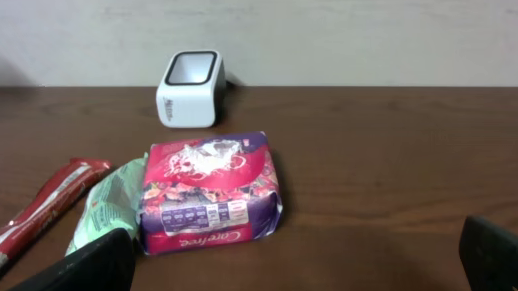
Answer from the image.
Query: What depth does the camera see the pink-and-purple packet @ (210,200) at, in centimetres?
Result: Around 28.2 cm.
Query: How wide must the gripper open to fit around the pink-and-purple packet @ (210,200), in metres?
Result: I'd estimate 0.120 m.
